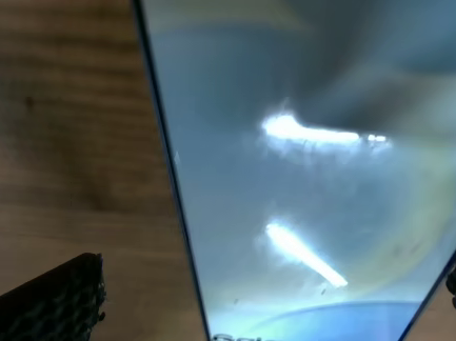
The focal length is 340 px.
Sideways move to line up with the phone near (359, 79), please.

Right: 0.020 metres

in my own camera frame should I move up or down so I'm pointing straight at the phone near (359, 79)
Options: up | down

up

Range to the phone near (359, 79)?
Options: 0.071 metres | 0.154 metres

0.071 metres

